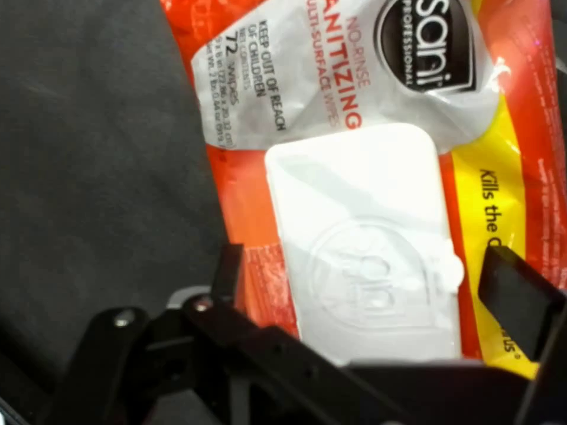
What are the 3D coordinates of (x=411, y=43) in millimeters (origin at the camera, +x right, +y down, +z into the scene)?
(43, -56, 144)

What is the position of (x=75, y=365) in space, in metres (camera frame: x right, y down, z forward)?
(-0.043, 0.032, 0.090)

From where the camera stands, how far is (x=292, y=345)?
0.297 feet

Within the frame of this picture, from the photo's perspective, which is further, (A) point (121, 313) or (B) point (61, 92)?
(B) point (61, 92)

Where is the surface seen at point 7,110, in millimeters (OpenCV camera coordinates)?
(-172, -64, 272)

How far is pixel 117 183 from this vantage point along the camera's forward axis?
257 millimetres

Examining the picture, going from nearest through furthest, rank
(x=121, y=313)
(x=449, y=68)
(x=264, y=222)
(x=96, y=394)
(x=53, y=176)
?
(x=96, y=394), (x=121, y=313), (x=449, y=68), (x=264, y=222), (x=53, y=176)

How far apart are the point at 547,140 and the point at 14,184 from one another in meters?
0.301

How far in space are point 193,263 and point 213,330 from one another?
15.5 cm

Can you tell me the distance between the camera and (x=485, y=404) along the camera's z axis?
83 millimetres

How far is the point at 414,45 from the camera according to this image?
144 mm

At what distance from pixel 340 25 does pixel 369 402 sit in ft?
0.420

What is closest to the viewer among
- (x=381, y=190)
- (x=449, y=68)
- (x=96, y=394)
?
(x=96, y=394)

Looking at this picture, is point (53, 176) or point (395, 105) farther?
point (53, 176)

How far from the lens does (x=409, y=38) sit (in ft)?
0.474

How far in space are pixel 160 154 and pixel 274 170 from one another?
3.62 inches

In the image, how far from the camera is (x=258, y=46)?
0.171m

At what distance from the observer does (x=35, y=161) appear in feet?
0.901

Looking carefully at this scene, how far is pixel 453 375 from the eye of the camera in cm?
9.1

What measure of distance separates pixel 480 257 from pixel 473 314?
0.023 metres

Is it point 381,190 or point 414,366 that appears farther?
point 381,190

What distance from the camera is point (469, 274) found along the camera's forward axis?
16.5cm

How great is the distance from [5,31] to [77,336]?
20.0 centimetres
